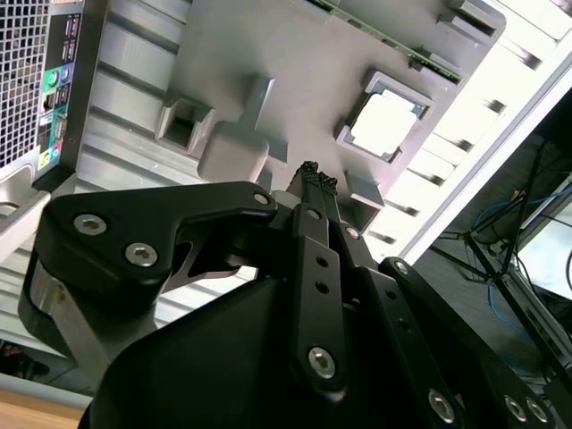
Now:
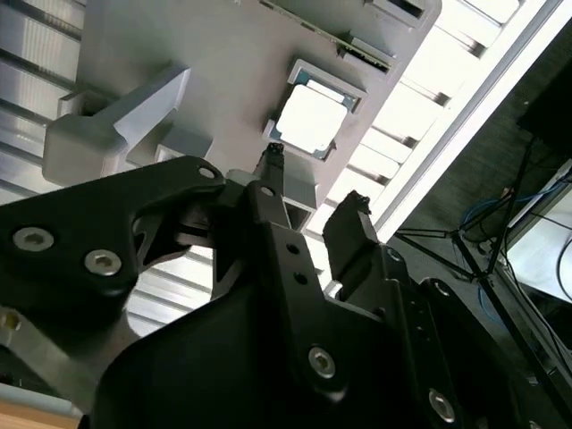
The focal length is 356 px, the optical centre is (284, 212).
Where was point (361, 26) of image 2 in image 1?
[432, 41]
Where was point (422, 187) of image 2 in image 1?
[473, 186]
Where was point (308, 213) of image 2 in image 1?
[376, 211]
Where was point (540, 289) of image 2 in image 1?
[550, 289]
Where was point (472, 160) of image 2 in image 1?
hidden
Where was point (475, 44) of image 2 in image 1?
[531, 57]
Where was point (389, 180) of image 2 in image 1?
[443, 180]
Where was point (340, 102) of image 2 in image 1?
[411, 109]
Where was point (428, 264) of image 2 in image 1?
[438, 265]
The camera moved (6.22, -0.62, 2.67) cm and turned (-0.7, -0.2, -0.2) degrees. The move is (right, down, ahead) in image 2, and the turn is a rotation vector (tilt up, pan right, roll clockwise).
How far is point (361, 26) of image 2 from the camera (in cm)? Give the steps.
Same point in image 1: (432, 41)
Lens distortion: small
Without the rotation = (432, 41) rotated by (0.7, 0.2, 0.2) degrees = (435, 36)
Disparity in x = 435 - 361 = 74 px
Pixels from centre = 435 - 284 = 151 px
Depth = (focal length * move right - pixels from centre * move ahead) / disparity = (356 * 6.22 - 151 * 2.67) / 74 = (2214.32 - 403.17) / 74 = 1811.15 / 74 = 24.5 cm
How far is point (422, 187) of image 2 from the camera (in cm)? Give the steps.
Same point in image 1: (473, 186)
Lens distortion: small
Without the rotation = (473, 186) rotated by (0.7, 0.2, 0.2) degrees = (475, 182)
Disparity in x = 475 - 422 = 53 px
Pixels from centre = 475 - 284 = 191 px
Depth = (focal length * move right - pixels from centre * move ahead) / disparity = (356 * 6.22 - 191 * 2.67) / 53 = (2214.32 - 509.97) / 53 = 1704.35 / 53 = 32.2 cm
